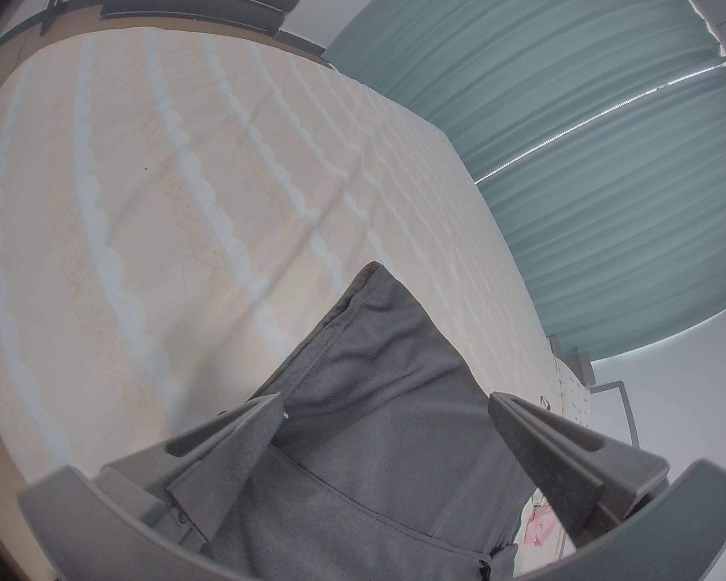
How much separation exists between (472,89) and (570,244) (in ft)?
3.99

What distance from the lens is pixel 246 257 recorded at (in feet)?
0.51

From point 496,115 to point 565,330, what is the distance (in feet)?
5.49

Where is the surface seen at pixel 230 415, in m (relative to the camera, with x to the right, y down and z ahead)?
(-0.050, 0.046, 0.074)

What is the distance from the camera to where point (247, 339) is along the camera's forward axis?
13.9cm

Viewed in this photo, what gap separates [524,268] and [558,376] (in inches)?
30.33

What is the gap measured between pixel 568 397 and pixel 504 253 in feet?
3.01

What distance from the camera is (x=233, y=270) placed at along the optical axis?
14.5cm

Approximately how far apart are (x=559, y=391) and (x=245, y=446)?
1507 millimetres

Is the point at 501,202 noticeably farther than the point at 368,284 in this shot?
Yes

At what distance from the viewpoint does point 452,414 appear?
0.813 ft

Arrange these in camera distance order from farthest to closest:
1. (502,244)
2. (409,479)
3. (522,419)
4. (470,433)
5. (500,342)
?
(502,244) → (500,342) → (470,433) → (409,479) → (522,419)

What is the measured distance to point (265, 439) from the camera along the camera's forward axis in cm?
8.1

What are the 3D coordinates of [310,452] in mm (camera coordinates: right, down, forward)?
(-37, 108, 134)

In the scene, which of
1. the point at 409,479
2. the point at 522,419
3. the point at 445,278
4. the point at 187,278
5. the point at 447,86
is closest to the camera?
the point at 522,419

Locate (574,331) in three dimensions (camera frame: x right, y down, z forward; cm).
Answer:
(166.2, 33.7, 135.0)

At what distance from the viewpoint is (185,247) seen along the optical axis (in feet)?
0.41

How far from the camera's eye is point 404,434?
19.2cm

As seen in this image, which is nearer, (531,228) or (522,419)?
(522,419)

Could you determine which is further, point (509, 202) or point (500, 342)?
point (509, 202)

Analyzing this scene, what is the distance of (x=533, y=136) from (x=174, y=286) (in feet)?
5.66

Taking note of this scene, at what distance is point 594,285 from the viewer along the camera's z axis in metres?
1.13

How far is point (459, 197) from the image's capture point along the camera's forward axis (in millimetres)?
646
